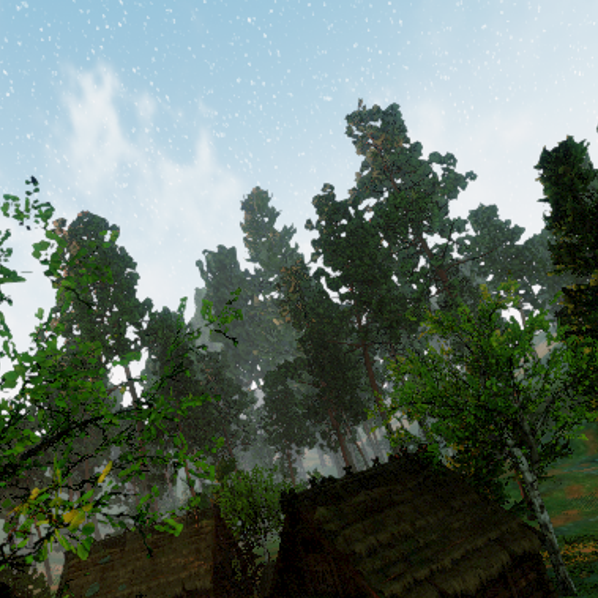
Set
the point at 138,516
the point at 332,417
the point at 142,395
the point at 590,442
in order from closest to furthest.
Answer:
the point at 138,516 → the point at 142,395 → the point at 590,442 → the point at 332,417

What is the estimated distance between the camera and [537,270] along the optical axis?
271ft

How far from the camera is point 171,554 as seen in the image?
34.1 m

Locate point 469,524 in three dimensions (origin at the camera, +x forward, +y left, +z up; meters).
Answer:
(19.80, -6.97, -9.34)

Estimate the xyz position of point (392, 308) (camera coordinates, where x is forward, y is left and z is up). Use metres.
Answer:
(68.64, -12.41, -1.83)

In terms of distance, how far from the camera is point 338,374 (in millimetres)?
67117

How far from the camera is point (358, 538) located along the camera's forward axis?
1790 centimetres

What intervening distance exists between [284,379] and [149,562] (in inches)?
1761

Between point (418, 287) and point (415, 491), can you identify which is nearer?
point (415, 491)

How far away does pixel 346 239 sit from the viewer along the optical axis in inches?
2726

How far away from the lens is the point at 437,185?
242 feet

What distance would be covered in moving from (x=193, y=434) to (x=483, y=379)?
2160 inches

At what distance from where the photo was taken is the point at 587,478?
144ft

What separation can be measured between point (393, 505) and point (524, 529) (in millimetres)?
5487

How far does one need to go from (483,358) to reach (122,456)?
19688 millimetres

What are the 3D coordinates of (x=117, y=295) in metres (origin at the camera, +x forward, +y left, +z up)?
(75.30, 27.17, -0.08)

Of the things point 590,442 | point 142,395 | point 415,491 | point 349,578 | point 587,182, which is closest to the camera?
point 142,395

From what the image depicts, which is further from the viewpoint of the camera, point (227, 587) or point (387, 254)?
point (387, 254)

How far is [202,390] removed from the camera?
71520mm

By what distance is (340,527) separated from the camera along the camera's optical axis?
18.1 metres

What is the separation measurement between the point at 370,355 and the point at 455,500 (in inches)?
2173

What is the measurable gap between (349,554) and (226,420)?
190ft

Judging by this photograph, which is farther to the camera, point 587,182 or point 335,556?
point 587,182
